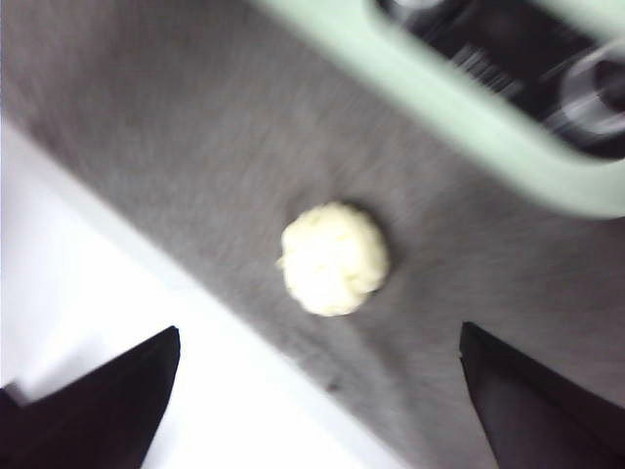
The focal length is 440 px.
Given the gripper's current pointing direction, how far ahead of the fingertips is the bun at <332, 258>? ~0.086 meters
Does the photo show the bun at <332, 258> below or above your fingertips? above
